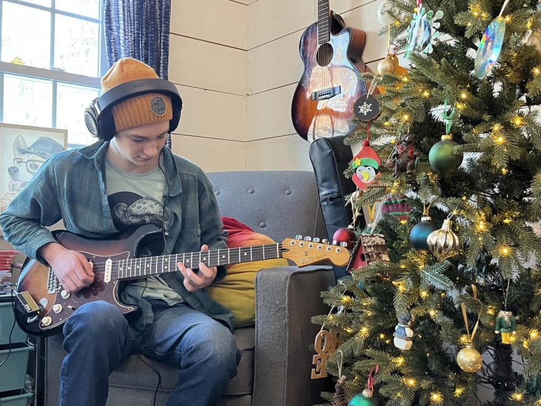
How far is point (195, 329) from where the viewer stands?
1.38m

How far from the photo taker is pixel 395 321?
1.31 m

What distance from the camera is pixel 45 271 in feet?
5.05

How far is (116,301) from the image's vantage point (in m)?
1.46

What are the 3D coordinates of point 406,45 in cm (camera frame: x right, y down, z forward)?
(35, -41, 139)

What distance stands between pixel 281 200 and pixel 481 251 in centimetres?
96

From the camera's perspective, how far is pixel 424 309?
118 centimetres

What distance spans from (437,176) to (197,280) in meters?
0.69

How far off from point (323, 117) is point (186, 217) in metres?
0.95

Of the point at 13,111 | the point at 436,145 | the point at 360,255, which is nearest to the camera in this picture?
the point at 436,145

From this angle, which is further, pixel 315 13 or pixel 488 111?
pixel 315 13

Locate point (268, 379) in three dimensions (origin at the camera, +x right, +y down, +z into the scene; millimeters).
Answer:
(-5, 469, 1415)

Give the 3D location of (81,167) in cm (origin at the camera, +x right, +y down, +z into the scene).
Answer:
(-58, -11, 159)

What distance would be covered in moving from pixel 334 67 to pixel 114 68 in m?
1.05

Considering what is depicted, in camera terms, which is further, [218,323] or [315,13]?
[315,13]

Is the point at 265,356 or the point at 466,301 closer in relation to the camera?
the point at 466,301

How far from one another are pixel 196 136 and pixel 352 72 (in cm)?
94

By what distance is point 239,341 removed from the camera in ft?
4.86

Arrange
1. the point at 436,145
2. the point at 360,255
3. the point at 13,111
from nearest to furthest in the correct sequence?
1. the point at 436,145
2. the point at 360,255
3. the point at 13,111

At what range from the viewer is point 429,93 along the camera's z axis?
1258 millimetres

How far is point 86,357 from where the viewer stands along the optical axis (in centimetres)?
126

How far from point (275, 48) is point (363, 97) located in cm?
155

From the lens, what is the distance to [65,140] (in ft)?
7.71
